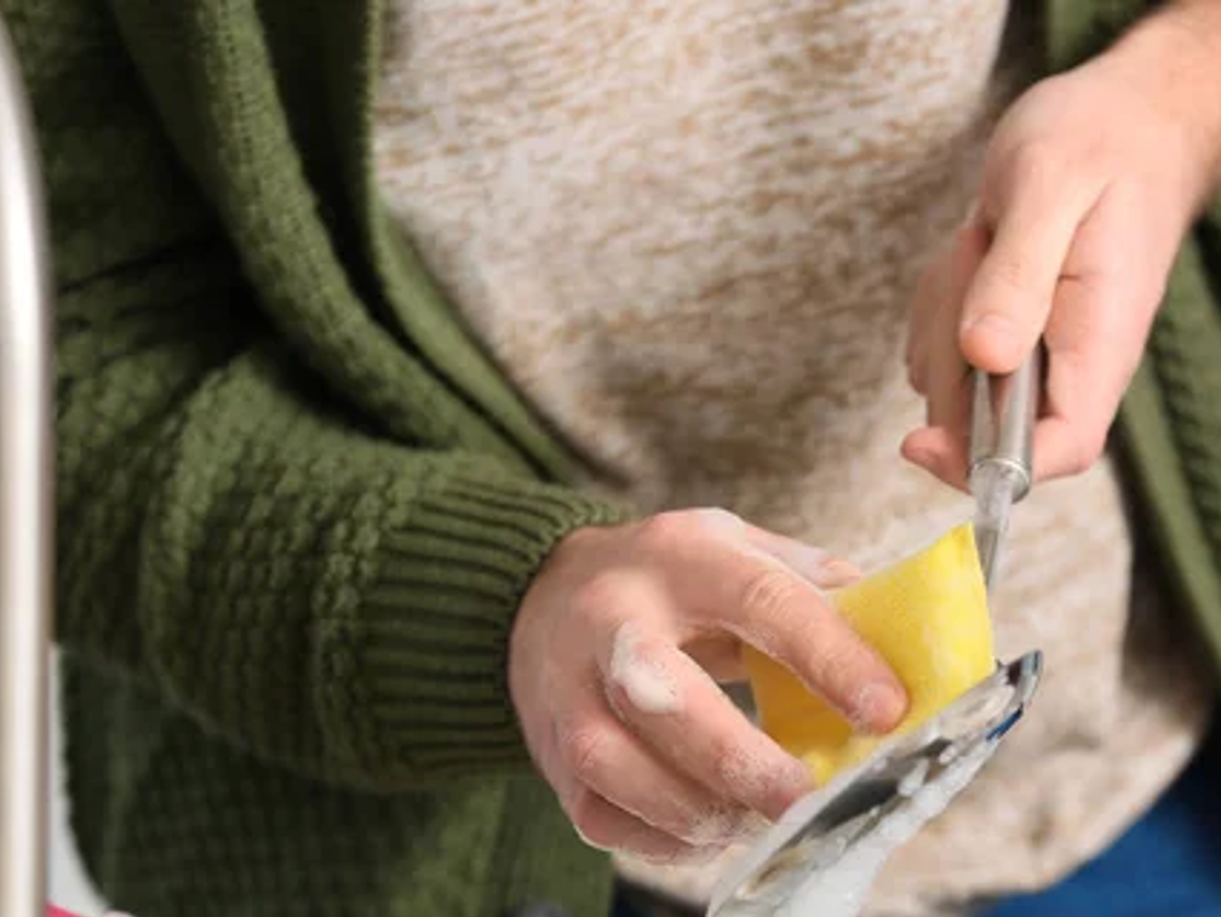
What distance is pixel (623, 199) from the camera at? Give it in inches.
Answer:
56.3
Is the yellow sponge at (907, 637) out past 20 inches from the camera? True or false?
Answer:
True
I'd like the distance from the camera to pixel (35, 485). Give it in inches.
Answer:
34.0
